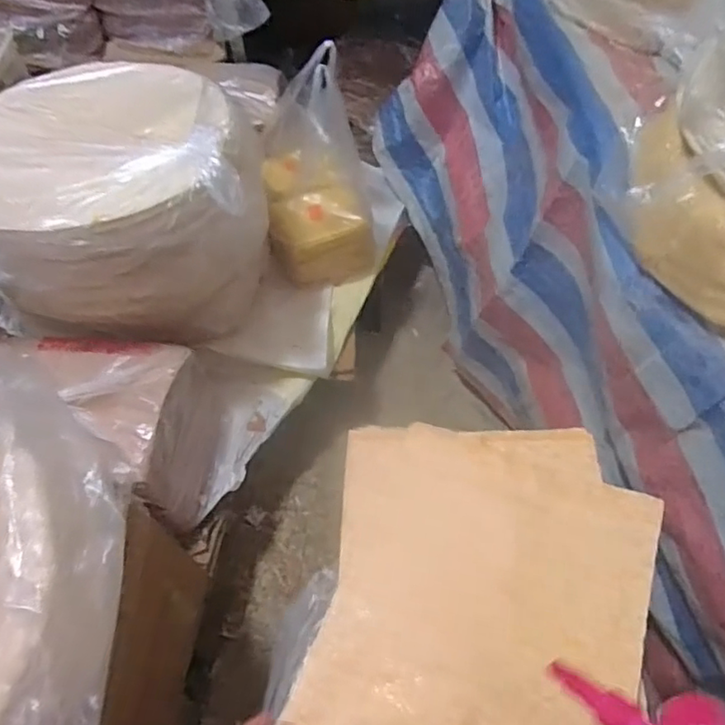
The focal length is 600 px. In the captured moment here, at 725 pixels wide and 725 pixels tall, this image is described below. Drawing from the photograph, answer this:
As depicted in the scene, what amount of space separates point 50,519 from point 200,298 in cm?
71.9

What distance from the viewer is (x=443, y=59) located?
5.151 feet

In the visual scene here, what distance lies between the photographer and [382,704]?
53.0cm

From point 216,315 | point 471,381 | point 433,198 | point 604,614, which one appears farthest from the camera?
point 433,198

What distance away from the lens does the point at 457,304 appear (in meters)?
1.581

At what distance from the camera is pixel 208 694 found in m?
1.184

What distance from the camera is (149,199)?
99.0 centimetres

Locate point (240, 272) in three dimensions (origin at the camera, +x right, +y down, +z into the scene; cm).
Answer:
(-26.7, -19.8, 130.7)

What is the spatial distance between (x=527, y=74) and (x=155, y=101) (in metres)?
0.785

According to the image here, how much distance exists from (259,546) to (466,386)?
657mm

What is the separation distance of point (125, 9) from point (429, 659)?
1.798 meters

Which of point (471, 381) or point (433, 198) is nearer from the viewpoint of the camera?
point (471, 381)

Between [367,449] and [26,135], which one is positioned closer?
[367,449]

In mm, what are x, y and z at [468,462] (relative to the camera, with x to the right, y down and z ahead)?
(119, 111, 666)

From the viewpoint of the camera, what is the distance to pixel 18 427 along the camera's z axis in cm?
65.7

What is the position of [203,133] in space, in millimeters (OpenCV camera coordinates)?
(-281, -405, 1053)

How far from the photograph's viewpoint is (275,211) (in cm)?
139.4

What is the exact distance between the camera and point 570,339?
3.811 feet

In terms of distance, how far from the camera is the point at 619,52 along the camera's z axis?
1.129 m

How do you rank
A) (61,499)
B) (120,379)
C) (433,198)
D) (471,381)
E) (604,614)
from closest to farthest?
(604,614) → (61,499) → (120,379) → (471,381) → (433,198)

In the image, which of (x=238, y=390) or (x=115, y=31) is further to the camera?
(x=115, y=31)

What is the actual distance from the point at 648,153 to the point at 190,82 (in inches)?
34.70

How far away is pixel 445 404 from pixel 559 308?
50.2cm
